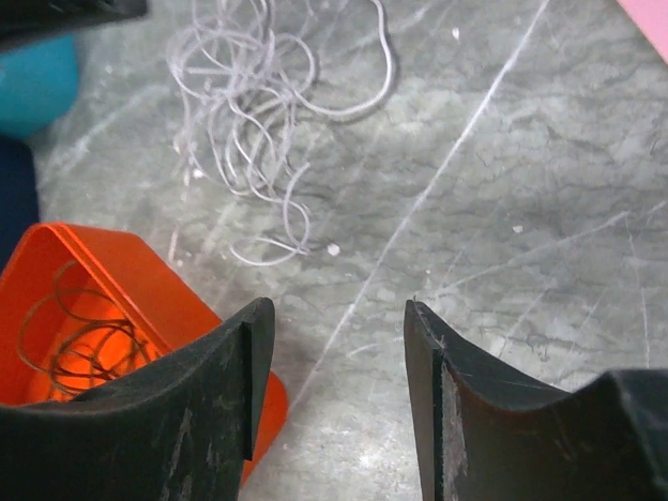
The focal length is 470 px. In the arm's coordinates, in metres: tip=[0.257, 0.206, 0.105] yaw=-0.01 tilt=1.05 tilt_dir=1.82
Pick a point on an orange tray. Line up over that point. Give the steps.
Orange tray: pixel (122, 270)
Spot straight below the gripper: (422, 313)
Offset right in the image ≈ -0.165 m
Offset up in the image ≈ 0.024 m
Image right, in the arm's axes = (cos(yaw), sin(yaw)) = (cos(-0.01), sin(-0.01)) = (1.000, -0.010)
Image up, in the arm's axes = (-sin(yaw), cos(yaw)) = (0.010, 1.000)
Move = offset right · image right + offset up · image up = -0.165 · (1.000, -0.010) + 0.024 · (0.010, 1.000) = (-0.165, 0.026) m
New position = tip + move = (0.257, 0.206) + (-0.165, 0.026) = (0.092, 0.232) m
Distance to move = √((-0.165)² + 0.026²) = 0.167 m
Already lined up (within 0.02 m)? 0.167 ≥ 0.02, so no
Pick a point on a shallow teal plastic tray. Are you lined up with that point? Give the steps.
Shallow teal plastic tray: pixel (5, 93)
Spot straight below the gripper: (422, 313)
Offset right in the image ≈ -0.289 m
Offset up in the image ≈ 0.155 m
Image right, in the arm's axes = (cos(yaw), sin(yaw)) = (cos(-0.01), sin(-0.01)) = (1.000, -0.010)
Image up, in the arm's axes = (-sin(yaw), cos(yaw)) = (0.010, 1.000)
Move = offset right · image right + offset up · image up = -0.289 · (1.000, -0.010) + 0.155 · (0.010, 1.000) = (-0.287, 0.158) m
New position = tip + move = (0.257, 0.206) + (-0.287, 0.158) = (-0.030, 0.364) m
Distance to move = √((-0.287)² + 0.158²) = 0.328 m
Lined up (within 0.02 m)? 0.328 ≥ 0.02, so no
